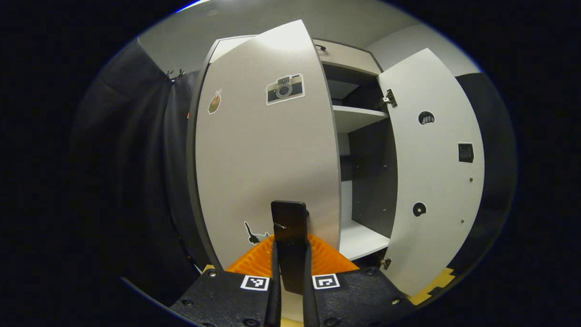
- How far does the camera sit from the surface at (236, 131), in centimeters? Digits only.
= 18.2
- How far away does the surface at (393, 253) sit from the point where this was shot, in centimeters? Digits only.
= 30.6
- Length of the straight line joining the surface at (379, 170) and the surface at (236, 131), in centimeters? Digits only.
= 43.4
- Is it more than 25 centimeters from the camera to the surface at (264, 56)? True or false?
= False
